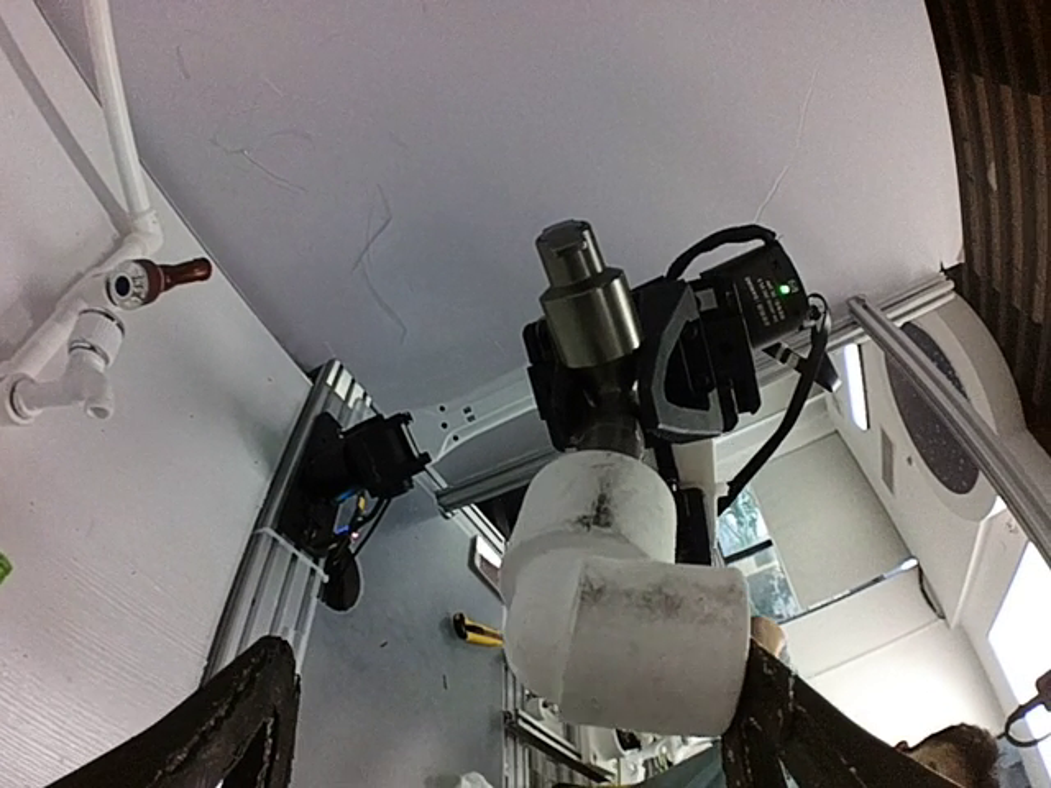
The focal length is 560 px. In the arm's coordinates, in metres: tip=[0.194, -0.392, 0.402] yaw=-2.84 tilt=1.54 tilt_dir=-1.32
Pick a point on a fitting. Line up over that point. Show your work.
Fitting: pixel (616, 609)
Going straight down, the gripper lands at: (512, 666)
Gap right in the picture ≈ -0.008 m, ignoring height (the point only appears right of the landing spot because of the viewpoint)
Gap up in the picture ≈ -0.002 m
Picture right, in the arm's axes = (cos(yaw), sin(yaw)) = (cos(-2.84), sin(-2.84)) = (-0.955, -0.297)
Picture up, in the arm's axes = (-sin(yaw), cos(yaw)) = (0.297, -0.955)
Move = gap right × picture right + gap up × picture up = -0.008 × (-0.955, -0.297) + (-0.002) × (0.297, -0.955) = (0.007, 0.004) m
New position = tip + move = (0.194, -0.392) + (0.007, 0.004) = (0.201, -0.388) m
Length of the move = √(0.007² + 0.004²) = 0.008 m
Lined up before the move (within 0.02 m)? 0.008 < 0.02, so yes
